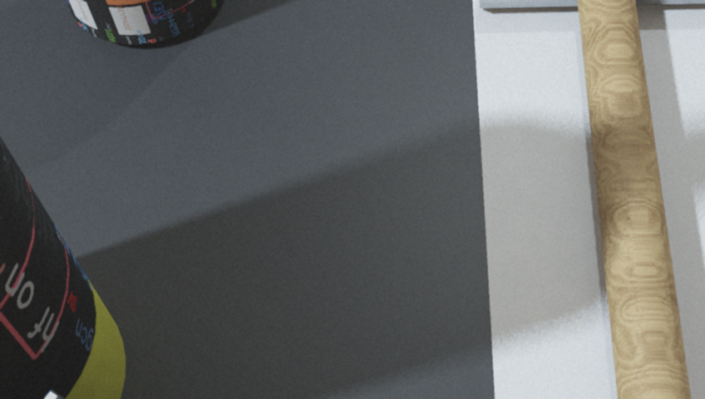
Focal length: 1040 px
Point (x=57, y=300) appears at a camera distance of 32.6 cm.
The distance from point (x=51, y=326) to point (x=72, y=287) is 1.9 cm.
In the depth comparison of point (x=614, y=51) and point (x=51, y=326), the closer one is point (x=51, y=326).
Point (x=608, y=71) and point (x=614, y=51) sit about 1.0 cm from each other.
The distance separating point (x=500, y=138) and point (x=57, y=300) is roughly 20.0 cm.
